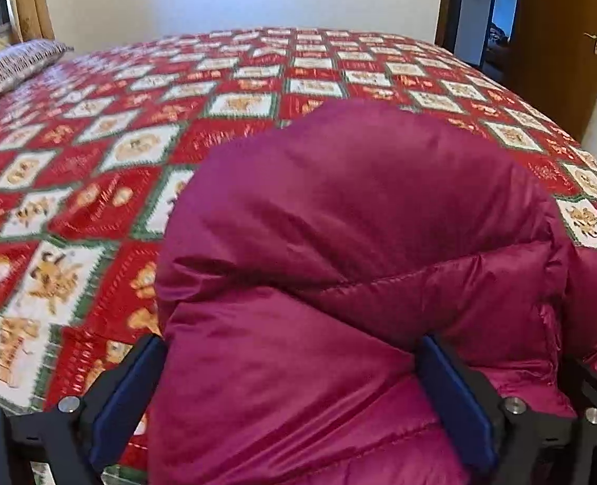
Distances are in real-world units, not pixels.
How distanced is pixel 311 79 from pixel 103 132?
0.330 m

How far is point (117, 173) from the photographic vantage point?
0.914 ft

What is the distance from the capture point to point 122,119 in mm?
387

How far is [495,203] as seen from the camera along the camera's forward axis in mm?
102

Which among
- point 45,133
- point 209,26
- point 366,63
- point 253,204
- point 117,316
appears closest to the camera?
point 253,204

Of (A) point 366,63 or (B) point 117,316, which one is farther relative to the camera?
(A) point 366,63

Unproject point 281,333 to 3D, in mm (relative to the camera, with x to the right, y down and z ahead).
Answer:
(-5, 26, 91)

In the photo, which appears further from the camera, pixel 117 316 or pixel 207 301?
pixel 117 316

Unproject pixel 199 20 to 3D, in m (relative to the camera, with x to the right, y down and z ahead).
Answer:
(-0.613, -1.406, 1.626)

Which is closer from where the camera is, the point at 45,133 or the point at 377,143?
the point at 377,143

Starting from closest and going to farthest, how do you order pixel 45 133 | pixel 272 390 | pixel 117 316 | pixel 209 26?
pixel 272 390, pixel 117 316, pixel 45 133, pixel 209 26

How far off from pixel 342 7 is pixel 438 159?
84.04 inches

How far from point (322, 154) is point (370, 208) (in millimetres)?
24

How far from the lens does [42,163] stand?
0.317 meters

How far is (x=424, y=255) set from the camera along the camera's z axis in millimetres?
102

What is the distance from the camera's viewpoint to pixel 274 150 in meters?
0.111

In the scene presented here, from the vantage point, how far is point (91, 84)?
551 millimetres

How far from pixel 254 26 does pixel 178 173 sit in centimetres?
193.1

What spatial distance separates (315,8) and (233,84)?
1.721 m

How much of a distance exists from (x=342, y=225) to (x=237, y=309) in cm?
4.1

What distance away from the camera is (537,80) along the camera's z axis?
67.24 inches

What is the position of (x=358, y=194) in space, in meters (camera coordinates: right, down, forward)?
(0.019, -0.015, 0.101)

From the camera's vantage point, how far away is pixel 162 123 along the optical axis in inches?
13.90
